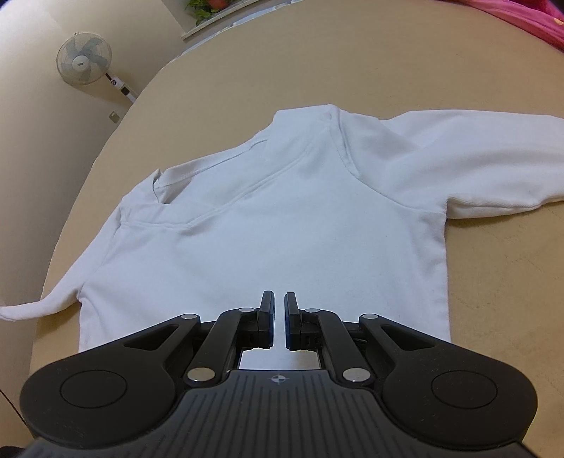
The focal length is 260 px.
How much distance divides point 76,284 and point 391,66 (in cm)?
63.9

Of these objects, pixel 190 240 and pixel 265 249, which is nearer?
pixel 265 249

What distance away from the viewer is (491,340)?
13.0 cm

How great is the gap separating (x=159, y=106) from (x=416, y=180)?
764 mm

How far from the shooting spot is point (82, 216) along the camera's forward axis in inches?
20.93

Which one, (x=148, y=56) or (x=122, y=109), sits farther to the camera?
(x=122, y=109)

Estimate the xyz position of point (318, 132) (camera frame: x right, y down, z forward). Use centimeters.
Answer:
(3.9, -11.3, 26.9)

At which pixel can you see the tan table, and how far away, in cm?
(494, 282), 14.7 cm

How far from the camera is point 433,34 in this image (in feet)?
1.12

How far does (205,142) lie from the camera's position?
0.40 m

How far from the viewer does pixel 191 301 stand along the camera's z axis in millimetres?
248

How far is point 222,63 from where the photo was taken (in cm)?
63.5

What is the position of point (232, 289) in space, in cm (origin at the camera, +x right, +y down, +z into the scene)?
(-4.5, 4.8, 23.5)

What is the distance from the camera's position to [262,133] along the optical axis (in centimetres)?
33.2

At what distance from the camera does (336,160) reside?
9.84 inches

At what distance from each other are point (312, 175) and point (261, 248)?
0.09 meters

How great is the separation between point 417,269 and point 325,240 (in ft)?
0.26

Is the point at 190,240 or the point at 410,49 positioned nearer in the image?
the point at 190,240
